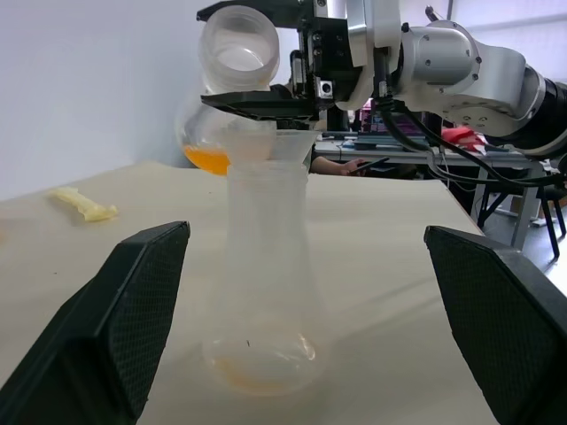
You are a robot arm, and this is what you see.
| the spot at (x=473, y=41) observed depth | 25.2cm. |
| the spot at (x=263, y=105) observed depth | 20.9cm. |
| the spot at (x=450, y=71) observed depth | 24.9cm. |
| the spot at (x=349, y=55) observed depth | 21.2cm. |
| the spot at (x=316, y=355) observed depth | 23.4cm. |
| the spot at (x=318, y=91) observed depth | 21.2cm. |
